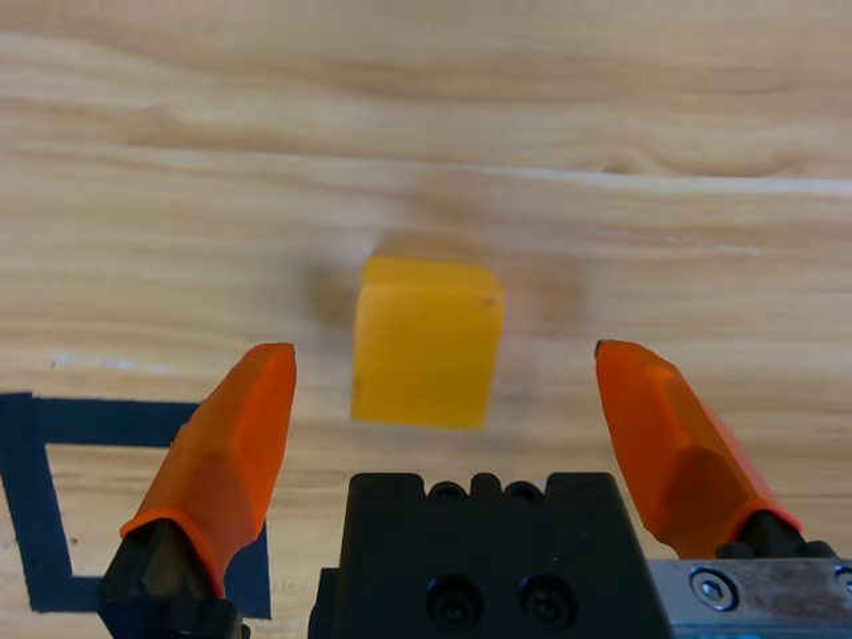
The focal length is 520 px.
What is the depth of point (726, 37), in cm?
15.0
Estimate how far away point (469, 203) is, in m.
0.166
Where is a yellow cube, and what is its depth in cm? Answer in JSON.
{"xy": [430, 316], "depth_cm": 13.8}
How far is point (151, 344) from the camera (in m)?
0.182
